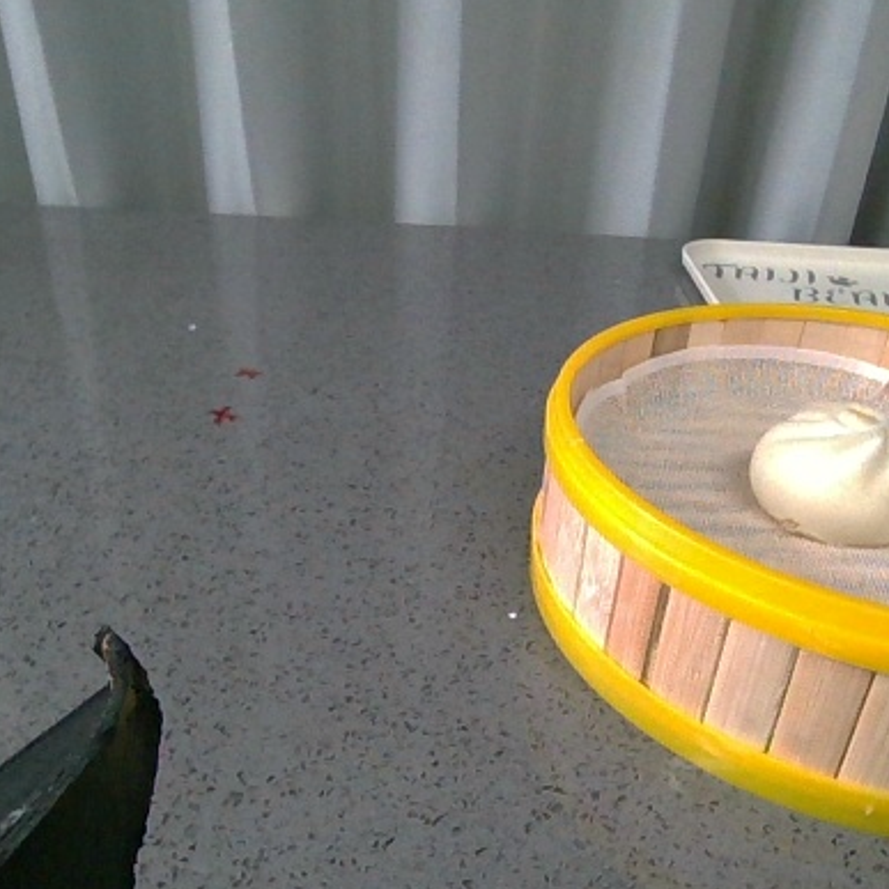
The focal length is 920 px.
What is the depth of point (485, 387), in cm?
46.8
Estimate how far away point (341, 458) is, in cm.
39.8
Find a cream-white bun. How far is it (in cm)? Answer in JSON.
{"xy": [837, 472], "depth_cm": 29.5}
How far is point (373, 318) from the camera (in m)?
0.550
